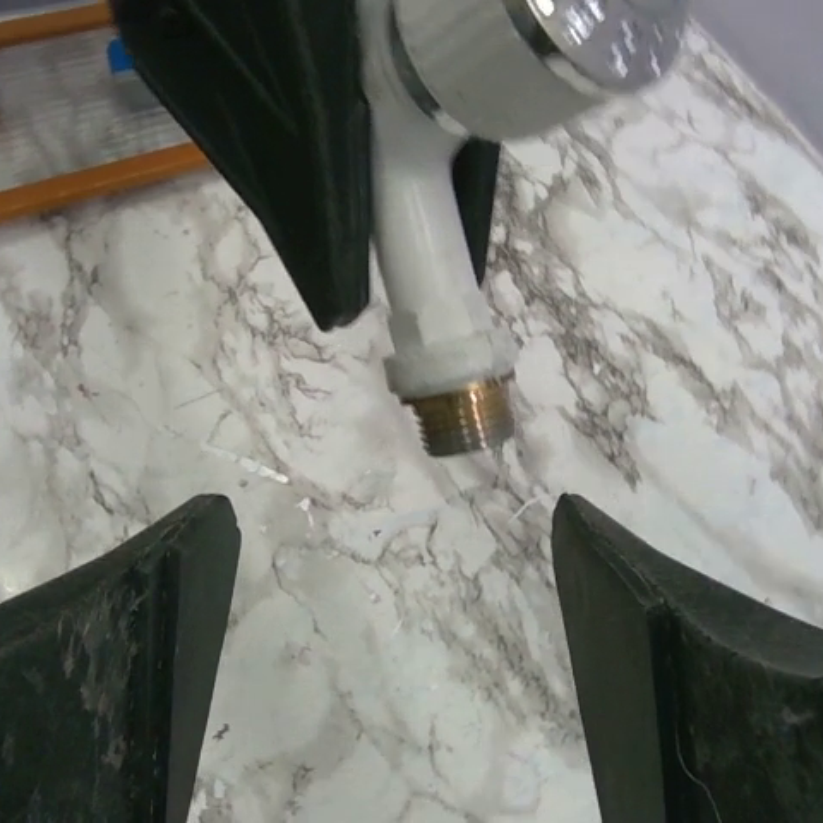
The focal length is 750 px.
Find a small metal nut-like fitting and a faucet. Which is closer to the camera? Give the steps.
Small metal nut-like fitting: at (465, 415), depth: about 14.1 cm
Faucet: at (475, 72), depth: about 10.8 cm
Compare the depths: 10.8 < 14.1
Closer to the camera: faucet
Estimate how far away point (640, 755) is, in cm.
9.0
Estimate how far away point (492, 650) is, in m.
0.420
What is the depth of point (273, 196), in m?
0.146
